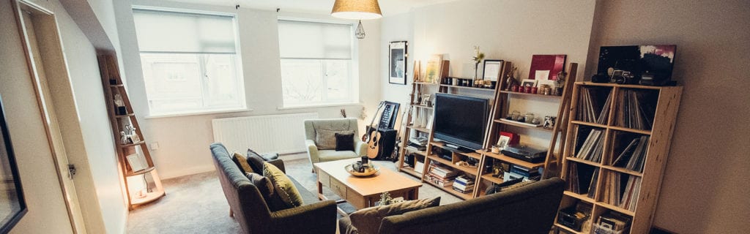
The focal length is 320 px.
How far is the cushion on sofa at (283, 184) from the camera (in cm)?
233.4
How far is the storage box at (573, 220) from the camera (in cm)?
274.8
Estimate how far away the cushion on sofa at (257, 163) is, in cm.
280.9
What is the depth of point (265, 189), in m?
2.232
